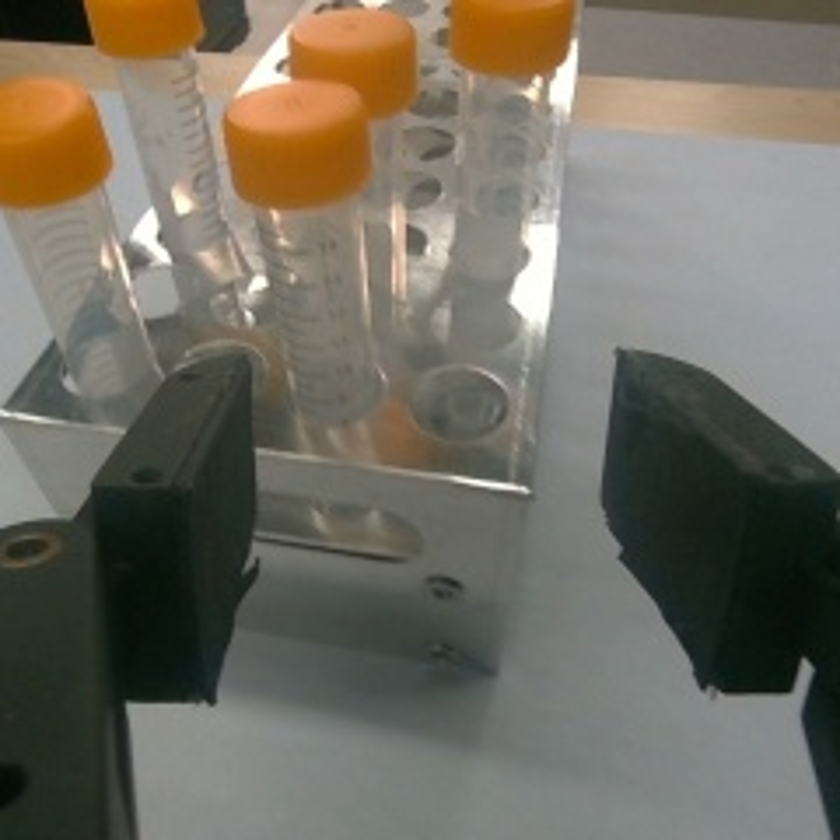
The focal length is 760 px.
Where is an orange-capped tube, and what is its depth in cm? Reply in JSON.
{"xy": [292, 124], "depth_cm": 10.3}
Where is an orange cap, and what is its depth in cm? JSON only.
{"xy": [26, 124], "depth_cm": 10.8}
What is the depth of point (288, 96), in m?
0.109
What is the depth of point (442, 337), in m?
0.152
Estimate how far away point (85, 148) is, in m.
0.112
